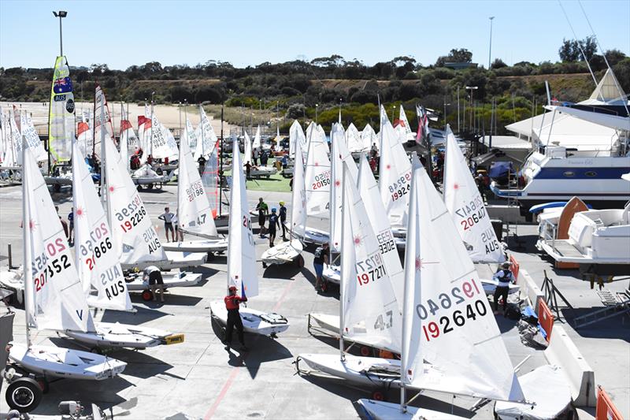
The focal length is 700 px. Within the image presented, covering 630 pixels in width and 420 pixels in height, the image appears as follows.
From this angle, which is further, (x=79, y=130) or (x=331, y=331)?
(x=79, y=130)

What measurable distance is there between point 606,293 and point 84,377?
13190mm

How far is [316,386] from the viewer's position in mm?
12164

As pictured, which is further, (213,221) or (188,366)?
(213,221)

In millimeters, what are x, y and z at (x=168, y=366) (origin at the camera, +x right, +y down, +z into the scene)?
(-2725, 2908, 12969)

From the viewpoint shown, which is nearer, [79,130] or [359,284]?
[359,284]

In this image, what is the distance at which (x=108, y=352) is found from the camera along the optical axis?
13453 mm

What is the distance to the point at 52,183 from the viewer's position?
3328 cm

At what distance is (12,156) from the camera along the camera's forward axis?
3828cm

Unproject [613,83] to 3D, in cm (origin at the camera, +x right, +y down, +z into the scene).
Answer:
(1370, -581, 3203)

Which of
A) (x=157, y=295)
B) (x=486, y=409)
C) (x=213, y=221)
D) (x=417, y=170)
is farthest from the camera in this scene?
(x=213, y=221)

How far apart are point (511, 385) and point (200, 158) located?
30.8 m

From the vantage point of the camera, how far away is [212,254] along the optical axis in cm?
2177

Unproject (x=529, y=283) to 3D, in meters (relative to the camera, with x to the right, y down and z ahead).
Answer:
(5.35, 1.83, 17.42)

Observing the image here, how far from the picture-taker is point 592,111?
26.5 metres

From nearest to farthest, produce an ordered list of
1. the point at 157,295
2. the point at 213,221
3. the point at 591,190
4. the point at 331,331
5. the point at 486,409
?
1. the point at 486,409
2. the point at 331,331
3. the point at 157,295
4. the point at 213,221
5. the point at 591,190

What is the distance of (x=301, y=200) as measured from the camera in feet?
73.0

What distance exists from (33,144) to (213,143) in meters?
9.86

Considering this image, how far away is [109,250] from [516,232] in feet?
51.5

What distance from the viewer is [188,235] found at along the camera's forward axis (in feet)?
82.1

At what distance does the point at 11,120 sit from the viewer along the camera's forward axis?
39031 mm

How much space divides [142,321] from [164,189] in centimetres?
2090

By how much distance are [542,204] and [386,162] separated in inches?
294
